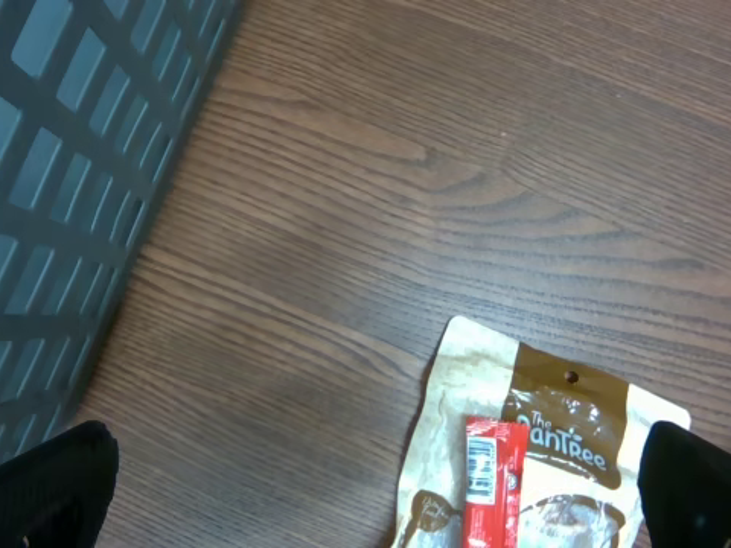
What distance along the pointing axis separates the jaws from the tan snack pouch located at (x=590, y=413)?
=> around 5.7 inches
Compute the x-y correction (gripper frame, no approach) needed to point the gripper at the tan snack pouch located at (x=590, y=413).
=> right by 4.9 inches and down by 4.7 inches
